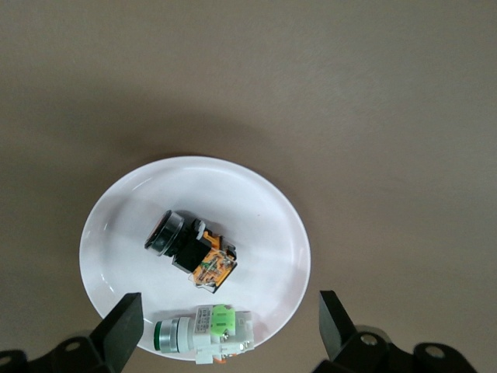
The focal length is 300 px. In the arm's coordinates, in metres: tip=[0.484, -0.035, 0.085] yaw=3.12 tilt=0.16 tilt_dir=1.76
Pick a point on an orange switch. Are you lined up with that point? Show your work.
Orange switch: pixel (190, 249)
Where the gripper would land: (232, 229)
Gap right in the picture ≈ -0.030 m
Gap up in the picture ≈ -0.002 m
Picture right, in the arm's axes = (cos(yaw), sin(yaw)) = (cos(3.12), sin(3.12)) = (-1.000, 0.022)
Picture up, in the arm's axes = (-sin(yaw), cos(yaw)) = (-0.022, -1.000)
Move = gap right × picture right + gap up × picture up = -0.030 × (-1.000, 0.022) + (-0.002) × (-0.022, -1.000) = (0.030, 0.001) m
New position = tip + move = (0.484, -0.035) + (0.030, 0.001) = (0.514, -0.034) m
Length of the move = √(0.030² + 0.001²) = 0.030 m
Lined up (within 0.02 m)? 0.030 ≥ 0.02, so no
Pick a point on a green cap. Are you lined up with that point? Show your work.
Green cap: pixel (204, 332)
Where the gripper would land: (232, 229)
Gap right in the picture ≈ -0.023 m
Gap up in the picture ≈ -0.076 m
Picture right, in the arm's axes = (cos(yaw), sin(yaw)) = (cos(3.12), sin(3.12)) = (-1.000, 0.022)
Picture up, in the arm's axes = (-sin(yaw), cos(yaw)) = (-0.022, -1.000)
Move = gap right × picture right + gap up × picture up = -0.023 × (-1.000, 0.022) + (-0.076) × (-0.022, -1.000) = (0.025, 0.075) m
New position = tip + move = (0.484, -0.035) + (0.025, 0.075) = (0.509, 0.040) m
Length of the move = √(0.025² + 0.075²) = 0.079 m
Lined up (within 0.02 m)? 0.079 ≥ 0.02, so no
